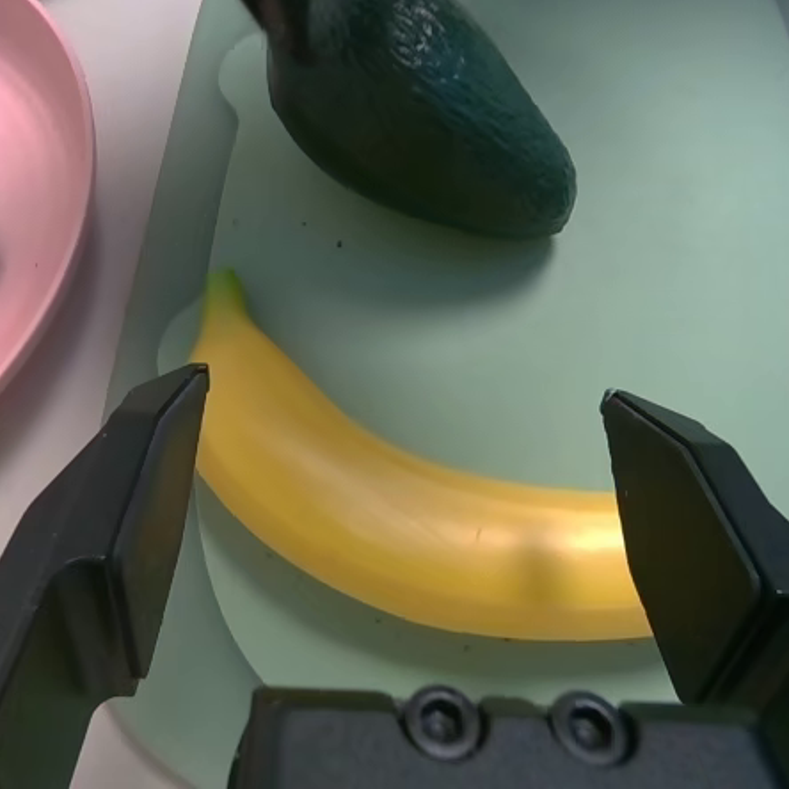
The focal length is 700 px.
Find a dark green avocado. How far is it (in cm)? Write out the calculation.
Location: (393, 91)
Edges: (298, 146), (473, 21)
Size in the image = √((473 - 298)² + (146 - 21)²) = 215 px
Actual size ≈ 5.7 cm
Distance from the camera = focal length · actual size / size in the image = 700 · 5.7 / 215 = 18.6 cm
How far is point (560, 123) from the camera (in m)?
0.221
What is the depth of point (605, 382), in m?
0.195
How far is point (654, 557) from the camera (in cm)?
10.4
